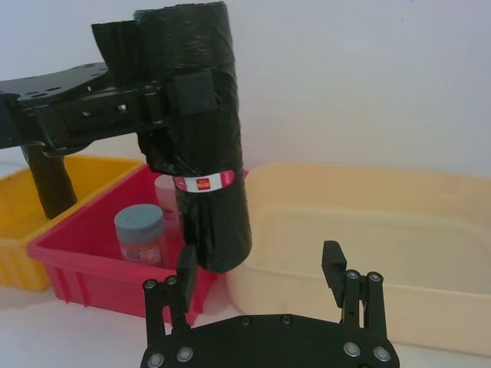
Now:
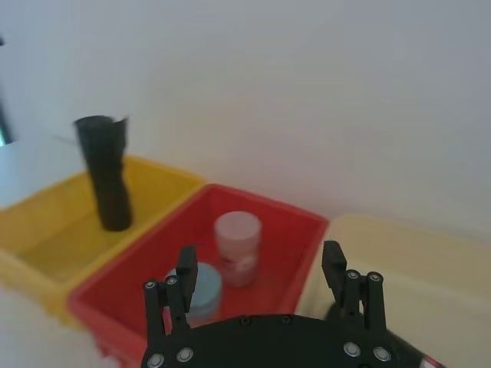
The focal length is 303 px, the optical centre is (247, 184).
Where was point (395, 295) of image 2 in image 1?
[349, 222]
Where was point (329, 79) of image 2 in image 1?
[271, 55]
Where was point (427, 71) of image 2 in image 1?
[341, 39]
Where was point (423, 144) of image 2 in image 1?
[349, 97]
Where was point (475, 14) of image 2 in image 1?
out of view
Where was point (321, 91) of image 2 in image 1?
[266, 66]
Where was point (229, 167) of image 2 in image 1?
hidden
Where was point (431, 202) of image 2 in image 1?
[364, 145]
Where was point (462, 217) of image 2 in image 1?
[389, 152]
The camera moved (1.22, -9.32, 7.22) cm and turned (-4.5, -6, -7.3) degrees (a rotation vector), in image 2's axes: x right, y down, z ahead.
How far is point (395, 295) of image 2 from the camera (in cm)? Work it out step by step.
Match in image 1: (349, 222)
Lens distortion: small
With the camera's turn undone = (349, 222) rotated by (4.5, 6, 7.3) degrees = (380, 214)
Disparity in y = 214 - 295 = -81 px
Pixels from centre = 214 - 184 = 30 px
Depth = (focal length * move down - pixels from centre * move ahead) / disparity = (303 * (-9.32) - 30 * 7.22) / (-81) = (-2823.96 - 216.6) / (-81) = -3040.56 / (-81) = 37.5 cm
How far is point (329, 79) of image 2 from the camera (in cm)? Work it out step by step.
Match in image 1: (271, 55)
Lens distortion: small
With the camera's turn undone = (271, 55) rotated by (4.5, 6, 7.3) degrees = (324, 30)
Disparity in y = 30 - 79 = -49 px
Pixels from centre = 30 - 184 = -154 px
Depth = (focal length * move down - pixels from centre * move ahead) / disparity = (303 * (-9.32) - (-154) * 7.22) / (-49) = (-2823.96 - (-1111.88)) / (-49) = -1712.08 / (-49) = 34.9 cm
